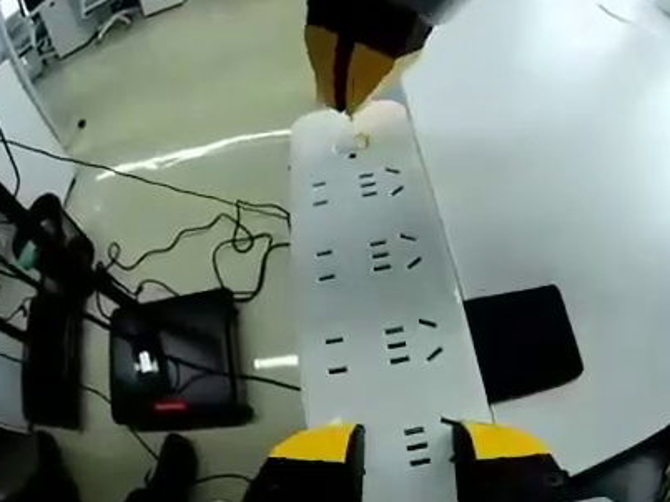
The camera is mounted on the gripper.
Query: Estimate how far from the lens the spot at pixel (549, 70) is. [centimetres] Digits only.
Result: 25.2
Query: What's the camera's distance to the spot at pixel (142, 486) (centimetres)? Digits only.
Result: 74.9
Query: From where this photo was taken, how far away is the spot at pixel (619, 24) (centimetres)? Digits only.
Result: 36.0
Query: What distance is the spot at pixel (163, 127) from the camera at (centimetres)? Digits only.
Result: 144.9
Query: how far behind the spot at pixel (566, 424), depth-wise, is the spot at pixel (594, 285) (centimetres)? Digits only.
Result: 3.1
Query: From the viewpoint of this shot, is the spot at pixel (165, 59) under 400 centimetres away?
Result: Yes
